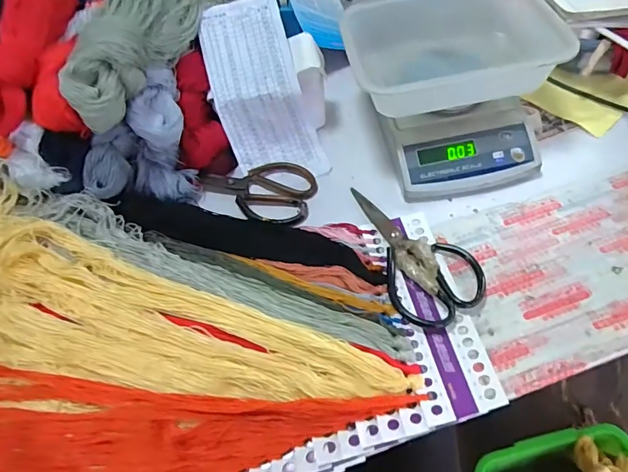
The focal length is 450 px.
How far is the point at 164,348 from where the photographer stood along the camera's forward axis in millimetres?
470

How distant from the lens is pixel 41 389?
449 millimetres

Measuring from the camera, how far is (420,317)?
0.502 meters

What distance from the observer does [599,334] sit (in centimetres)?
46.1

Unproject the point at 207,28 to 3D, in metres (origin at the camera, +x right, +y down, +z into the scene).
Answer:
(-0.148, -0.293, 0.626)

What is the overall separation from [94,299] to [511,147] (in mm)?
518

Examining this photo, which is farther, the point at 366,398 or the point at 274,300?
the point at 274,300

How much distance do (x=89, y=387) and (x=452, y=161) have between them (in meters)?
0.473

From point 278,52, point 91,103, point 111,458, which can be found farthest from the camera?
point 278,52

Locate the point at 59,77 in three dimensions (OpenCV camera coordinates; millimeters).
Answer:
(-266, -169, 490)

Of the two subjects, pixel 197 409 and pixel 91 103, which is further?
pixel 91 103

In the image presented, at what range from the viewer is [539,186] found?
1.861 feet

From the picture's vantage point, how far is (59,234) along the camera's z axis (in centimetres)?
52.1

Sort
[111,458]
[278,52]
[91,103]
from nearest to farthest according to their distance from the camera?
[111,458], [91,103], [278,52]

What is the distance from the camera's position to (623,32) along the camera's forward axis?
1.845ft

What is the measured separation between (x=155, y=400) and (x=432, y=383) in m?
0.266

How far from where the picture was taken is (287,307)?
48.9cm

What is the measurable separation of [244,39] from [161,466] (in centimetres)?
51.4

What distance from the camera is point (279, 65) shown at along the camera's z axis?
24.05 inches

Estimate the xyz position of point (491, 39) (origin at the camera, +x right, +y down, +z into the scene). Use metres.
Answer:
(0.274, -0.302, 0.641)

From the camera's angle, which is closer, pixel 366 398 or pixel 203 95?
pixel 366 398

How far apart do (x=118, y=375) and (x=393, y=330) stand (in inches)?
10.71

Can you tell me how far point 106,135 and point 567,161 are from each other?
0.593m
